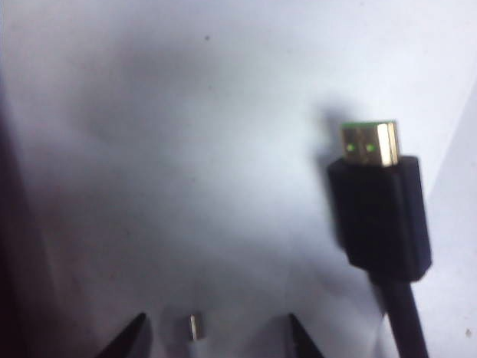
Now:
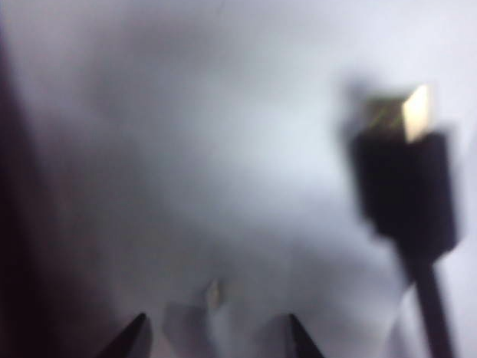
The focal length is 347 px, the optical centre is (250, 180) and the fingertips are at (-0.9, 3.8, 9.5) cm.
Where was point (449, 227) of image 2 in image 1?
[416, 257]
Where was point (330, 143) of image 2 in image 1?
[309, 168]
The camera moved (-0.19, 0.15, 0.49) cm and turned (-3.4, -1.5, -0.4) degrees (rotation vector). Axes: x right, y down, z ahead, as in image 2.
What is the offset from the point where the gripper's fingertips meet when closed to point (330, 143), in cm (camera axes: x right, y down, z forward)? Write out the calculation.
Same point in image 1: (309, 168)
Lens distortion: small
Without the rotation = (309, 168) rotated by (3.4, 1.5, 0.4) degrees = (319, 148)
Shift in x = 319 - 330 = -11 px
Pixels from centre = 319 - 250 = 69 px
Depth = (focal length * move right - pixels from centre * move ahead) / shift = (347 * (-0.19) - 69 * 0.49) / (-11) = (-65.93 - 33.81) / (-11) = -99.74 / (-11) = 9.1 cm
Right of the camera = (x - centre x) * depth / focal length = (330 - 250) * 9.1 / 347 = 2.1 cm
Down from the camera = (y - centre y) * depth / focal length = (143 - 180) * 9.1 / 347 = -1.0 cm
Offset = (right, down, depth) - fingertips = (2.1, -1.0, 9.1) - (-0.9, 3.8, 9.5) = (3.0, -4.8, -0.4) cm
Between the fingers? no
